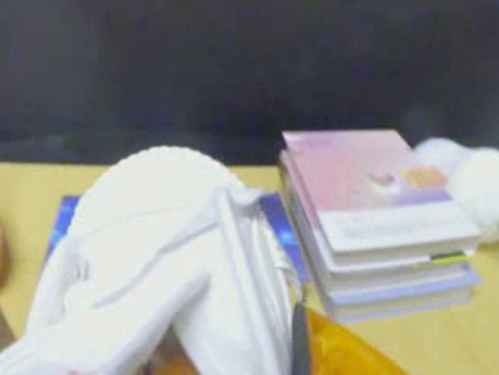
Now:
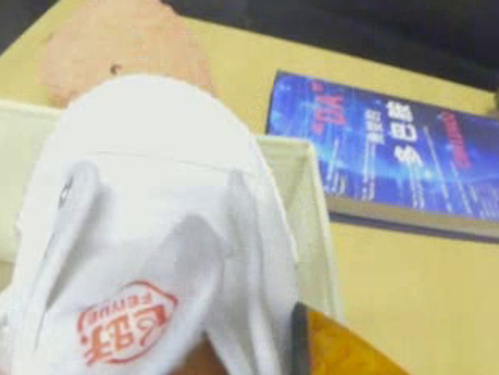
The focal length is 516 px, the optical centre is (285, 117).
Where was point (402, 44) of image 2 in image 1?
[201, 142]
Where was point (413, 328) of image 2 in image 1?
out of view
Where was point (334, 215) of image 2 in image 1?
hidden
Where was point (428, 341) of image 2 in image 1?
out of view
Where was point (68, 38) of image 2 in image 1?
out of view
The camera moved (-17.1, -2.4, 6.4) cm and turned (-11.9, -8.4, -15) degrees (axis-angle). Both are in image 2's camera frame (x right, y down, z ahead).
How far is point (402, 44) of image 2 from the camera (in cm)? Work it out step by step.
Same point in image 1: (201, 142)
Lens distortion: too large to triangulate
Depth ≈ 77.0 cm
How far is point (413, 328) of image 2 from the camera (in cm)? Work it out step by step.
Same point in image 1: out of view, so can't triangulate
Depth ≈ 36.1 cm
